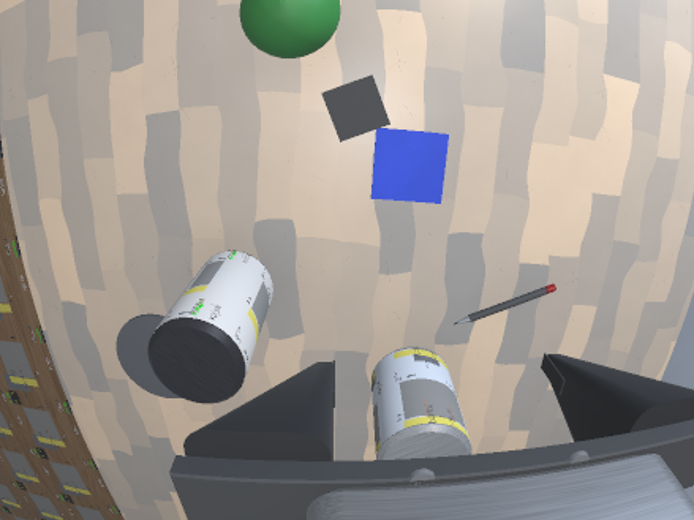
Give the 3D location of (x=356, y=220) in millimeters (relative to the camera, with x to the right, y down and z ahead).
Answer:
(7, -31, 348)

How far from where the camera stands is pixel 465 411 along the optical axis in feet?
1.381

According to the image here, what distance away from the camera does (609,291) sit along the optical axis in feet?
1.210

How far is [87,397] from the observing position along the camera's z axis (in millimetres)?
423

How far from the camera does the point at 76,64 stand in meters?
0.295

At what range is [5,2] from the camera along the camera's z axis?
0.875 feet

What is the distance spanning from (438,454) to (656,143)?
12.87 inches

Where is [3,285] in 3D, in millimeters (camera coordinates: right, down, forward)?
(-1337, 74, 1344)

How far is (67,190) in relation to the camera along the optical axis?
1.102ft

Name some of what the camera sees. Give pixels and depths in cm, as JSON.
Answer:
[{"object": "tile", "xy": [408, 165], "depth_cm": 32.8}, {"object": "pen", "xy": [508, 304], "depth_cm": 36.7}, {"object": "can", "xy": [212, 329], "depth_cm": 24.8}, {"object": "ball", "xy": [290, 11], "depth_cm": 23.1}, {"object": "cube", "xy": [356, 108], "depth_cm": 28.1}]

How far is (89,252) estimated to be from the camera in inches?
14.09

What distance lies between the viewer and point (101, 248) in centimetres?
35.7

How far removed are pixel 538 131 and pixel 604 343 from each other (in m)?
0.230

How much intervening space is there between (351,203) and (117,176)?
19.9 cm

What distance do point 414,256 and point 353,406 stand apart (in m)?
0.167
